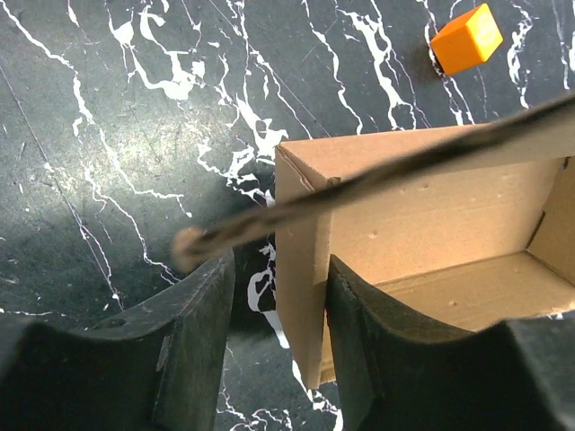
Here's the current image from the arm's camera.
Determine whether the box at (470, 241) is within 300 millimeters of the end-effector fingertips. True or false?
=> True
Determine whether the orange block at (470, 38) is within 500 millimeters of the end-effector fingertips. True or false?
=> True
